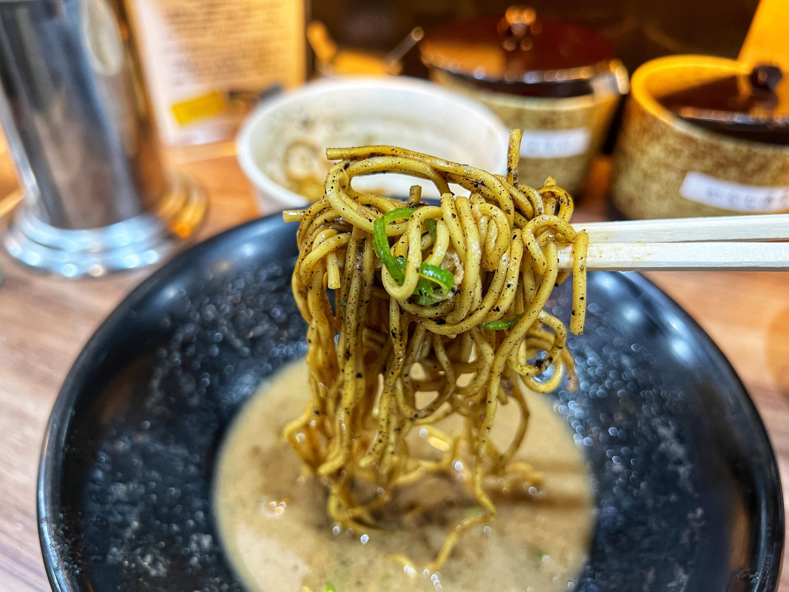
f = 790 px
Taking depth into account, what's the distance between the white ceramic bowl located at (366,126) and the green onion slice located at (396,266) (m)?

Around 0.18 metres

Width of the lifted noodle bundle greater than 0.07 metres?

Yes

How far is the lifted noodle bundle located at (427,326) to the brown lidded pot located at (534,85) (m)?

Around 0.17 metres

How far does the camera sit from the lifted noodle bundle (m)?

Around 0.24 metres

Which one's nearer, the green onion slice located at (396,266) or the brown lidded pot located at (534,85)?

The green onion slice

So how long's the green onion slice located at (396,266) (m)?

Around 0.03 metres

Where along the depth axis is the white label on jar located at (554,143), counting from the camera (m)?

Around 0.37 metres

